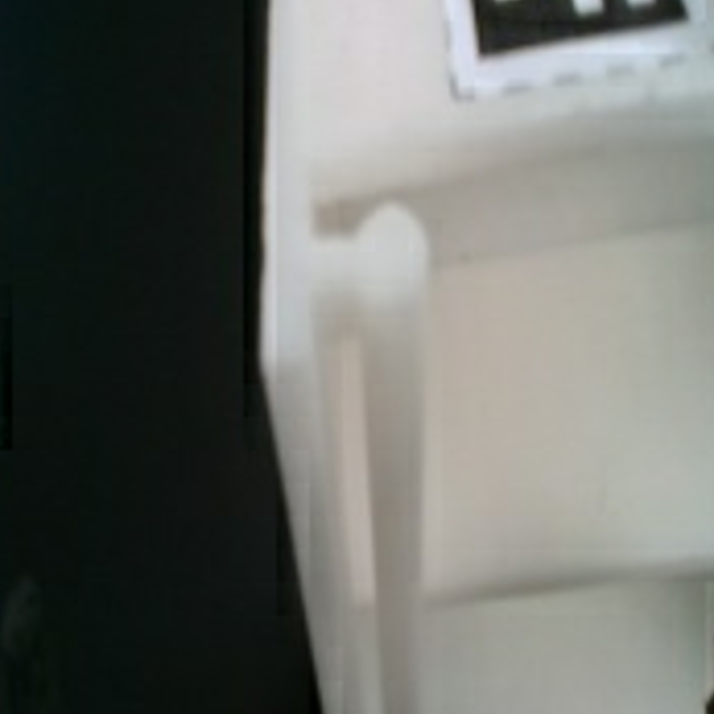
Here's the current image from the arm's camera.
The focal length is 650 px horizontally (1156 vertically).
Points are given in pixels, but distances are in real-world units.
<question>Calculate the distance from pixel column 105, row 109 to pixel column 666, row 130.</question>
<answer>The vector from pixel column 105, row 109 to pixel column 666, row 130 has a length of 9.9 in.</answer>
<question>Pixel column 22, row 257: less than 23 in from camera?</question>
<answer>Yes</answer>
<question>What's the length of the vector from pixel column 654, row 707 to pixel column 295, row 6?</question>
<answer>A string stretched from pixel column 654, row 707 to pixel column 295, row 6 would measure 5.9 in.</answer>
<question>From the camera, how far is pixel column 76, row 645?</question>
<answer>The picture puts pixel column 76, row 645 at a depth of 7.4 in.</answer>
